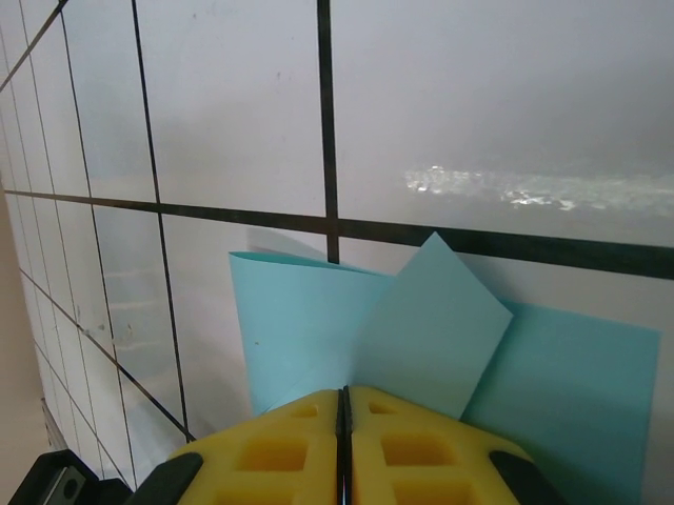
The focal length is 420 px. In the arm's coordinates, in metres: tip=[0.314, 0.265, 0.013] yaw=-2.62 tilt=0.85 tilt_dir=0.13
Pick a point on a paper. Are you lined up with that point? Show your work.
Paper: at (432, 334)
Where the gripper would land, going straight down: (359, 403)
Gap right in the picture ≈ 0.020 m
Gap up in the picture ≈ 0.022 m
Picture right, in the arm's axes = (cos(yaw), sin(yaw)) = (cos(-2.62), sin(-2.62)) = (-0.867, -0.498)
Picture up, in the arm's axes = (-sin(yaw), cos(yaw)) = (0.498, -0.867)
Move = gap right × picture right + gap up × picture up = 0.020 × (-0.867, -0.498) + 0.022 × (0.498, -0.867) = (-0.006, -0.029) m
New position = tip + move = (0.314, 0.265) + (-0.006, -0.029) = (0.308, 0.236) m
Length of the move = √((-0.006)² + (-0.029)²) = 0.030 m
Lined up (within 0.02 m)? 0.030 ≥ 0.02, so no
